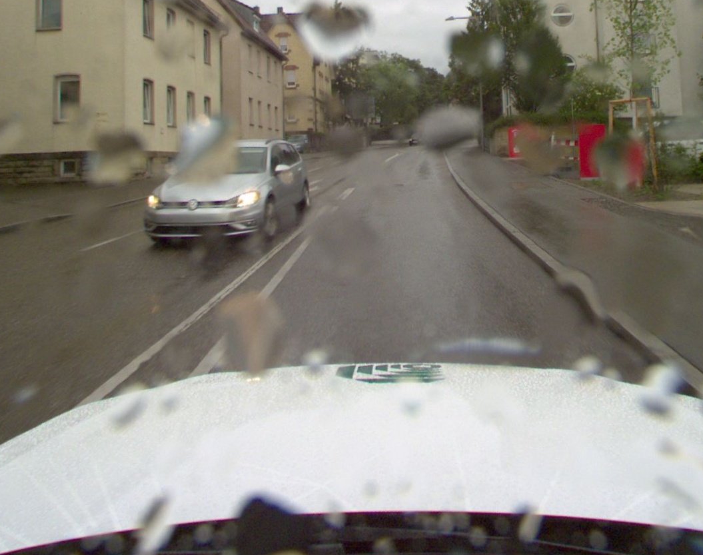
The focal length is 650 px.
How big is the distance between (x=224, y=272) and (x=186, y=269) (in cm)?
54

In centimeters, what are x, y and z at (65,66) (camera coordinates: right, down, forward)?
(-935, -676, 2056)

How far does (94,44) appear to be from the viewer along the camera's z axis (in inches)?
818

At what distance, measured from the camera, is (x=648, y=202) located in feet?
36.8

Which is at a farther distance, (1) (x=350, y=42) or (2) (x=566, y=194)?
(1) (x=350, y=42)

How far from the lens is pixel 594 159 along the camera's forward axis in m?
15.7

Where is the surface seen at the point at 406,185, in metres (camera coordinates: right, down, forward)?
(1.53, -2.51, 17.77)

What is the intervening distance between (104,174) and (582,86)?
24.5m

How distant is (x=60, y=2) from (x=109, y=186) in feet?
21.7

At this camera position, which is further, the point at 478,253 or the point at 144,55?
the point at 144,55

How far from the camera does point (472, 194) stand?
43.9ft

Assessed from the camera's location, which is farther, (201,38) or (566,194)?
(201,38)

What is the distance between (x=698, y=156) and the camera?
1609 centimetres

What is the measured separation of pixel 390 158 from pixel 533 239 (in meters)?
28.1

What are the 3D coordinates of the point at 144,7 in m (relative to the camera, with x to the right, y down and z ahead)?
(-7.60, -9.65, 22.48)

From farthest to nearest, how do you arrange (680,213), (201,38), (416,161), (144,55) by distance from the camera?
(416,161) > (201,38) > (144,55) > (680,213)

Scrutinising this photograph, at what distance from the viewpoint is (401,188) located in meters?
16.4

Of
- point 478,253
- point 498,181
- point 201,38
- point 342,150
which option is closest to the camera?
point 478,253

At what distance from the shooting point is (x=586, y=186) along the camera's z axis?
14.2 m

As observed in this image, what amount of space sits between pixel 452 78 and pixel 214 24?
21.8m

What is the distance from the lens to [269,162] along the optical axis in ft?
36.7

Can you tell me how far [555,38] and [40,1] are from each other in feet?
81.7

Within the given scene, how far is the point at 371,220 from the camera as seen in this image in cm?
1105
